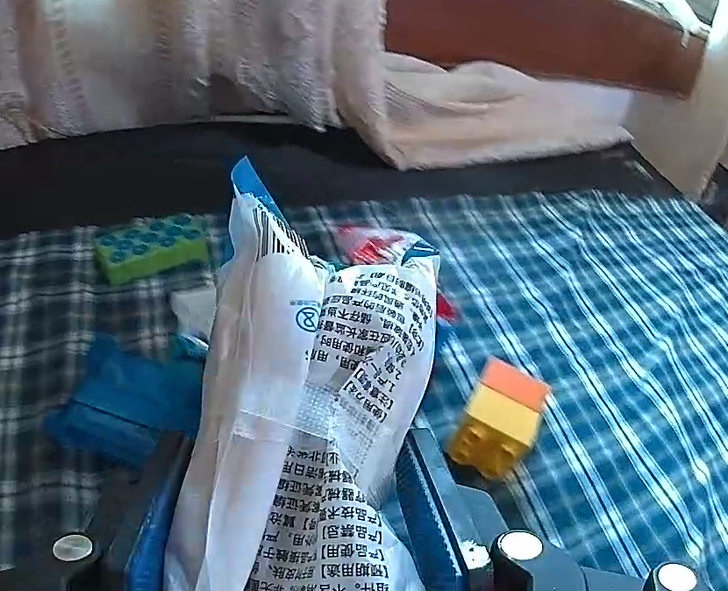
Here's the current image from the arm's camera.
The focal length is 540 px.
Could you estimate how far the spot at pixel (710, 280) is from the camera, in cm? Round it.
40 cm.
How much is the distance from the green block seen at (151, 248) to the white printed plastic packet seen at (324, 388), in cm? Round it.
Looks like 22 cm.
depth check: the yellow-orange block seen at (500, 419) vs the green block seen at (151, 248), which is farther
The green block is the more distant one.
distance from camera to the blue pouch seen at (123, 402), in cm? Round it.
It's 20 cm away.
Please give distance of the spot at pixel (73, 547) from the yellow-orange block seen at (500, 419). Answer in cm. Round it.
I'd say 18 cm.
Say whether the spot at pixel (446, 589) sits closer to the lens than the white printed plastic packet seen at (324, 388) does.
yes
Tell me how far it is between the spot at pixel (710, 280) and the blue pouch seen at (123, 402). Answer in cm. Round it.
Estimated: 45 cm.
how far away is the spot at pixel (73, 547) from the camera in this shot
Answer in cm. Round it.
Estimated at 7 cm.
